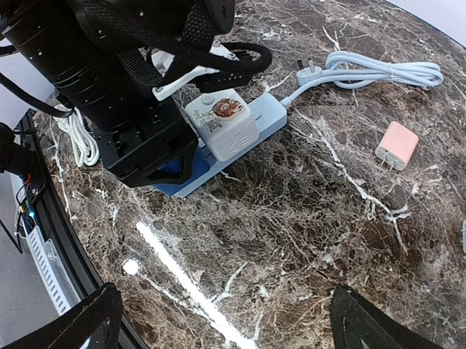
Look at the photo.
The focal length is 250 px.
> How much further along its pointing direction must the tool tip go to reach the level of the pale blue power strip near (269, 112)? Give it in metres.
0.24 m.
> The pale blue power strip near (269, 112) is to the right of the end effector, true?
Yes.
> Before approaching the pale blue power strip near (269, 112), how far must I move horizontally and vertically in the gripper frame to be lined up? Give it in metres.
Right 0.05 m, up 0.03 m.
